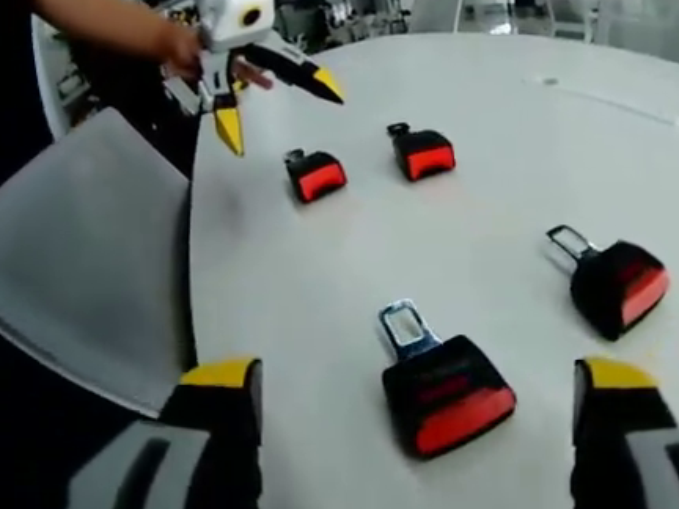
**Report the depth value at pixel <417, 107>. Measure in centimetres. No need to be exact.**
Around 46 centimetres.

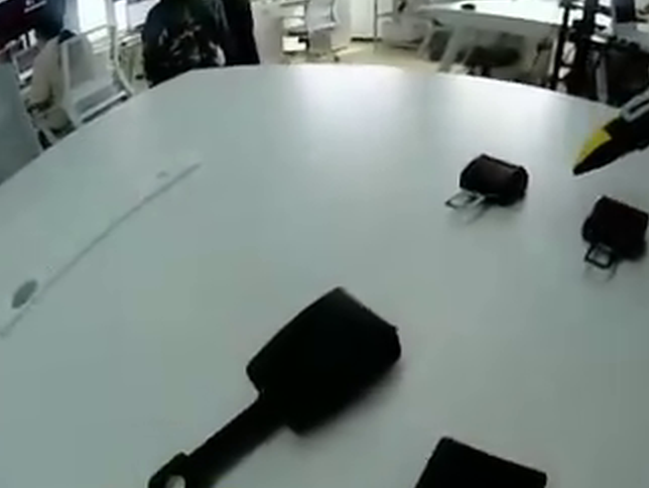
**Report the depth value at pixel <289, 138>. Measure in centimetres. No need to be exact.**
Around 49 centimetres.

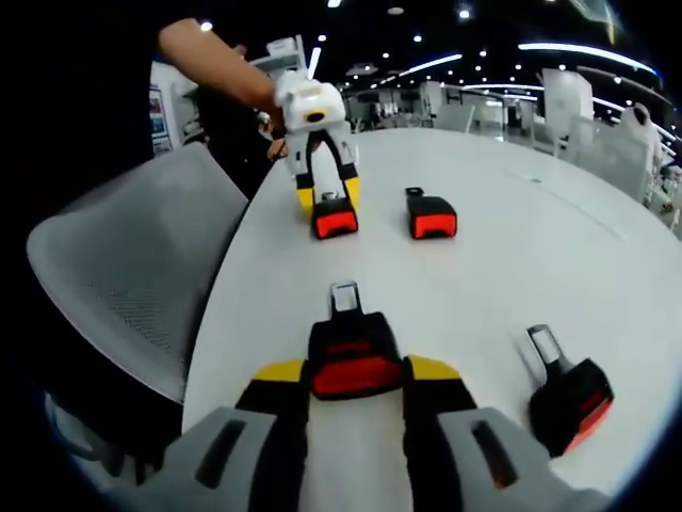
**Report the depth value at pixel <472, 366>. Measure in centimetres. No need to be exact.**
Around 11 centimetres.

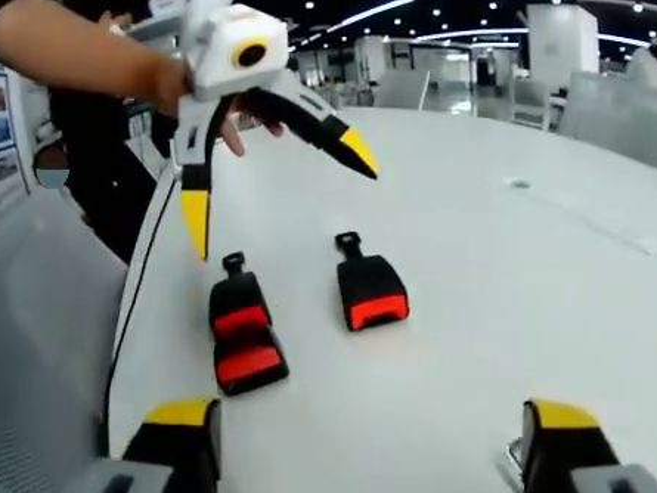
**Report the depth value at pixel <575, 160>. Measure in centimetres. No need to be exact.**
Around 54 centimetres.

